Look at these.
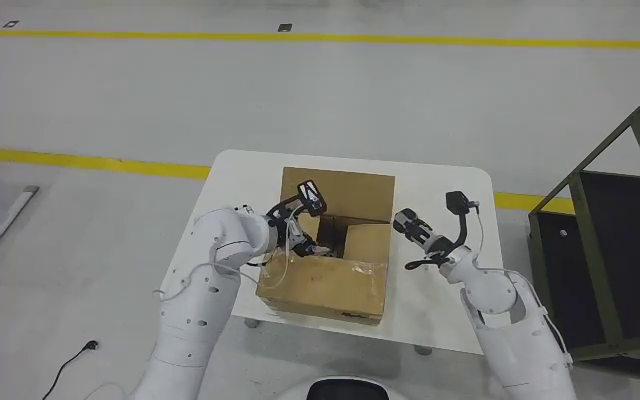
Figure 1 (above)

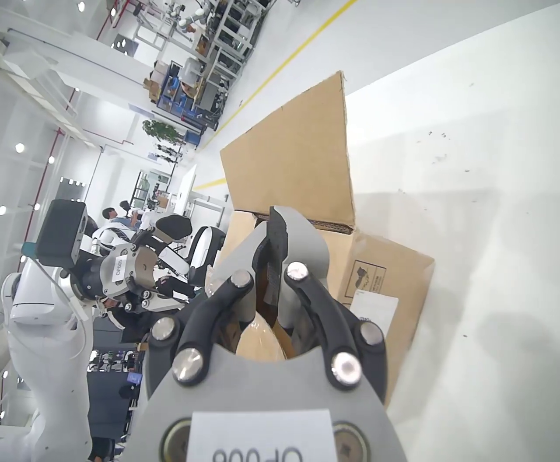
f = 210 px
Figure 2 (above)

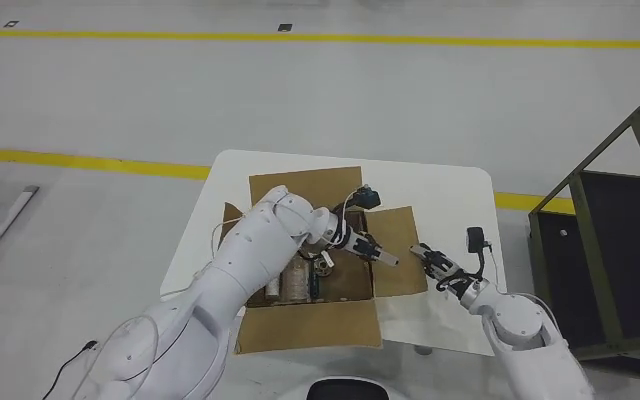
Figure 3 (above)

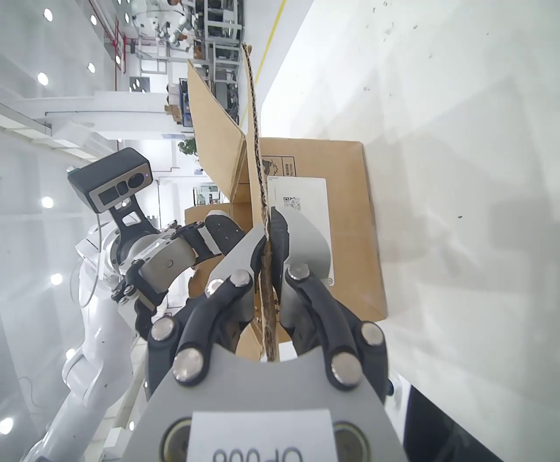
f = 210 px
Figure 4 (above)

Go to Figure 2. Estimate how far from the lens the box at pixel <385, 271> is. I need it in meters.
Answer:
0.20 m
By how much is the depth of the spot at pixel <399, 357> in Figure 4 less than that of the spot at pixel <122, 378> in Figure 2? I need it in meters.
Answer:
3.87 m
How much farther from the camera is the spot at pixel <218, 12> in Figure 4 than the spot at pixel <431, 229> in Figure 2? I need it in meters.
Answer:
3.47 m
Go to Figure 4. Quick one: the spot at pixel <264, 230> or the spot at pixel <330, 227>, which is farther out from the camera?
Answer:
The spot at pixel <330, 227>
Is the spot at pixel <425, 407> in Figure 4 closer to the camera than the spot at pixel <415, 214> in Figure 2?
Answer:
Yes
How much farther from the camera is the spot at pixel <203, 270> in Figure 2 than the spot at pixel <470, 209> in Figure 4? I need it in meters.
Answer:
1.98 m
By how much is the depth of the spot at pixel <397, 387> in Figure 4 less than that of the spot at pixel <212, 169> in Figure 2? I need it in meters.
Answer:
3.90 m
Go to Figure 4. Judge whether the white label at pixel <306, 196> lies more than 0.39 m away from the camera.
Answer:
No
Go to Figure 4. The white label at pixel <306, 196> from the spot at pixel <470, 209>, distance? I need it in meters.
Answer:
0.14 m
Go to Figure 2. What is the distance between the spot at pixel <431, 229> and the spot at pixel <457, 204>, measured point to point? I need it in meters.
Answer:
0.04 m
